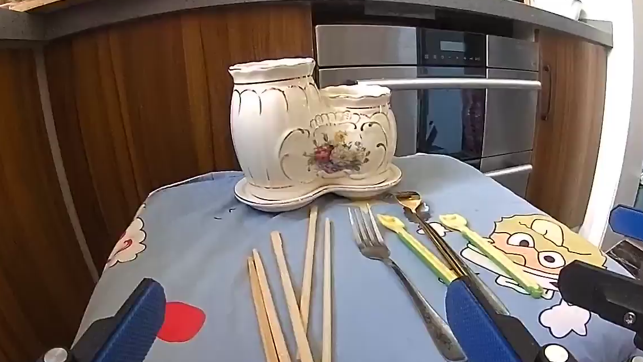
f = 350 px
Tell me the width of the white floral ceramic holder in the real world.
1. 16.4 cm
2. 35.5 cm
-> 1. 16.4 cm
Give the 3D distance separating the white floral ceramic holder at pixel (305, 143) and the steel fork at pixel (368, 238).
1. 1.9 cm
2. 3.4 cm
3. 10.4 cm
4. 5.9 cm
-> 3. 10.4 cm
